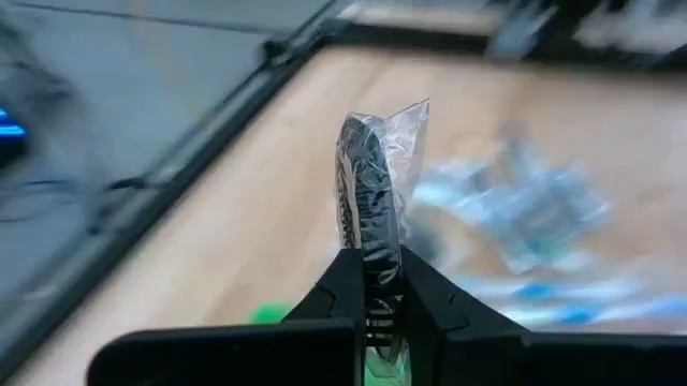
If you stretched a string from the spot at pixel 158,258 straight to the spot at pixel 376,229, how long would it be? A rough figure will do. -> 12 inches.
If you stretched a string from the spot at pixel 632,290 straight to the spot at pixel 218,43, how long would it be? A rough figure will do. -> 115 inches.
If you stretched a string from the spot at pixel 193,280 straight to the spot at pixel 213,175, how long would it be? A rough figure will do. -> 5 inches.
Tell me how far into the scene the spot at pixel 218,43 sits, measured from the camera. A rough figure will do. -> 103 inches.
Estimate how far from the lens the spot at pixel 376,229 is. A rough figure will do. -> 3 inches.
